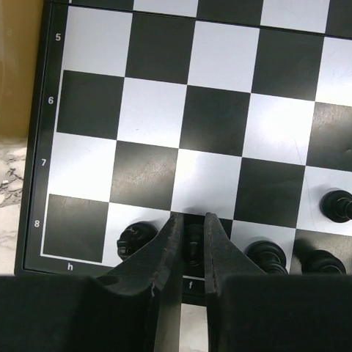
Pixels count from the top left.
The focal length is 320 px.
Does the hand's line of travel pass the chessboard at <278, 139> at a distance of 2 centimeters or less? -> nope
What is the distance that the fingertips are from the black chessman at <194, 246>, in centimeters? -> 1.2 centimeters
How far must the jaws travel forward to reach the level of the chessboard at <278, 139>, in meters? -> 0.034 meters
